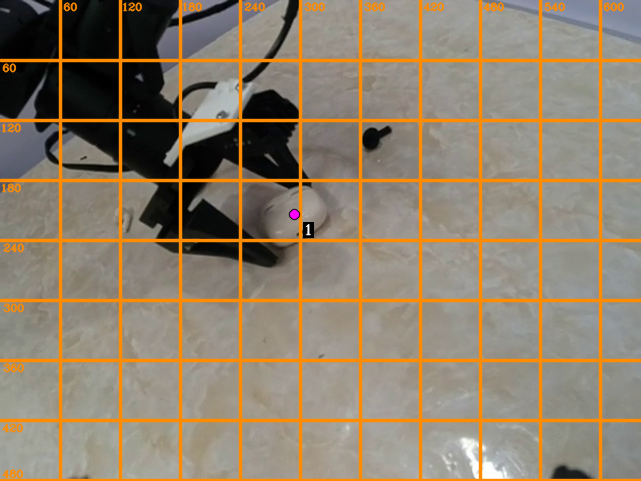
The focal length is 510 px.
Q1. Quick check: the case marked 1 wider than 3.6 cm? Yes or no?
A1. Yes.

